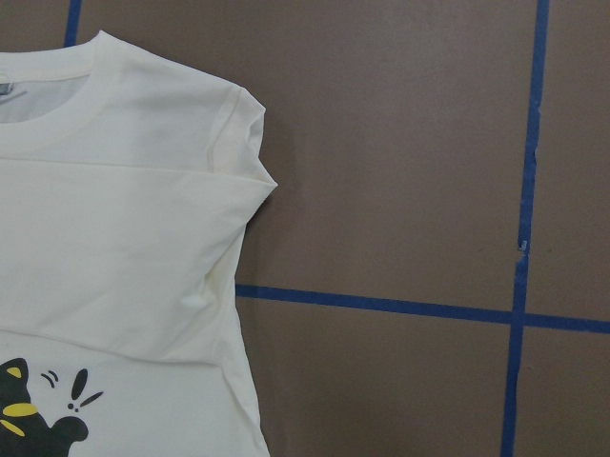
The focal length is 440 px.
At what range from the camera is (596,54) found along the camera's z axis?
363 millimetres

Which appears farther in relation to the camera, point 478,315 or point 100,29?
point 100,29

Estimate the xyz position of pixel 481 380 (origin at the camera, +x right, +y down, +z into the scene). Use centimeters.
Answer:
(13.8, 12.0, 34.5)

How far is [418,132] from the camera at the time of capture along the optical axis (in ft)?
1.187

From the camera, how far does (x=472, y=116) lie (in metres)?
0.361

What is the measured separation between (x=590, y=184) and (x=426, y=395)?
215mm

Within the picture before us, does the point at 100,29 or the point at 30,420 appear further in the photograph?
the point at 100,29

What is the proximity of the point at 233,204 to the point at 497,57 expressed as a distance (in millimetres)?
249

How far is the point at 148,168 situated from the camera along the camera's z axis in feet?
1.200

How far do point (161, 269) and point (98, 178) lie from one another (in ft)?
0.305

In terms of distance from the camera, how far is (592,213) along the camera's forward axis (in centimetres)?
35.3

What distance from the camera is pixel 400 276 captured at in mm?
353

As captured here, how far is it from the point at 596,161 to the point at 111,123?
0.399m

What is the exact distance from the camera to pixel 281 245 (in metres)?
0.358

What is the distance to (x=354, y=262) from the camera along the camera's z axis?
0.355 m

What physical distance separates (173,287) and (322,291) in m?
0.119

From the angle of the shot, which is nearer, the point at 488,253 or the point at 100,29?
the point at 488,253

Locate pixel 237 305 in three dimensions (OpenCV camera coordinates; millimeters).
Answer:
(-55, 63, 355)

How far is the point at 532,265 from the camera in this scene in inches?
13.82

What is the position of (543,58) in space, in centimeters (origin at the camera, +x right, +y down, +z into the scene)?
(19.6, -14.0, 36.3)

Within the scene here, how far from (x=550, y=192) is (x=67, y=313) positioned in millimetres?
398
